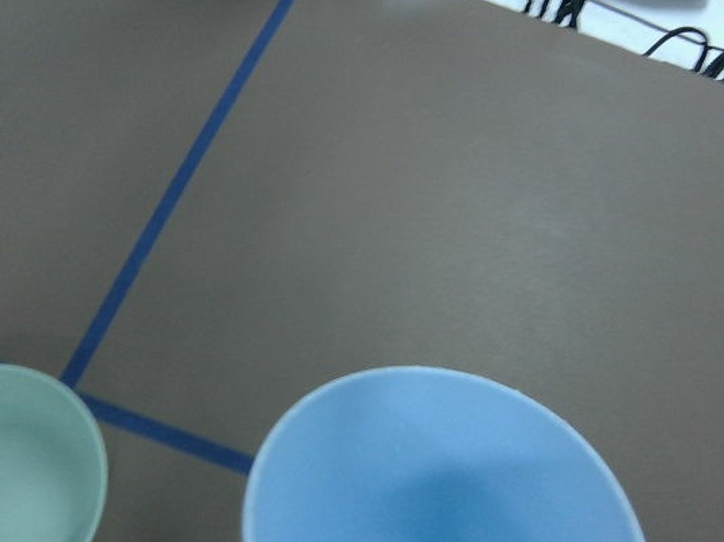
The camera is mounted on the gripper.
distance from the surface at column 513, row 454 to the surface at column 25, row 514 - 0.26 m
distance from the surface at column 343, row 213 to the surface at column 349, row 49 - 0.15 m
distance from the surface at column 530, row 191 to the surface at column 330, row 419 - 0.33 m
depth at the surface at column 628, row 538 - 0.14 m
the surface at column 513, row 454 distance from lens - 0.16 m
